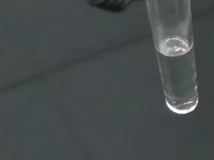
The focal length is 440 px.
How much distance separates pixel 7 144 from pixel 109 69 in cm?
15.5

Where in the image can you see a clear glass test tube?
(175, 57)

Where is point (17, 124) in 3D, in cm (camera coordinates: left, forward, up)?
(9.9, 48.7, -5.0)

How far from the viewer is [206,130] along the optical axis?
469mm

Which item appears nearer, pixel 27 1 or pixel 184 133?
pixel 184 133

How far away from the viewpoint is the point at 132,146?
18.06 inches

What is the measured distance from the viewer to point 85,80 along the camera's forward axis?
529 mm

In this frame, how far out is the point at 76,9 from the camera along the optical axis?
62.5 centimetres

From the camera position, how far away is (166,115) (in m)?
0.48

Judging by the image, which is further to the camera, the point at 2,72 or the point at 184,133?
the point at 2,72

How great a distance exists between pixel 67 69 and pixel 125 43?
0.08 meters

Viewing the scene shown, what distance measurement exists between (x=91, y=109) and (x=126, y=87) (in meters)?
0.05

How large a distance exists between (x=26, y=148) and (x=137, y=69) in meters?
0.17

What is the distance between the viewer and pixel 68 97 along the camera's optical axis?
511 mm

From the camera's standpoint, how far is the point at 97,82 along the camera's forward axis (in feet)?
1.73

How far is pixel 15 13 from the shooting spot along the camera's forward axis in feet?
2.06

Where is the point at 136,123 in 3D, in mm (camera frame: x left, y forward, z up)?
(-32, 480, -48)

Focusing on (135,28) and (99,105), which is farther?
(135,28)
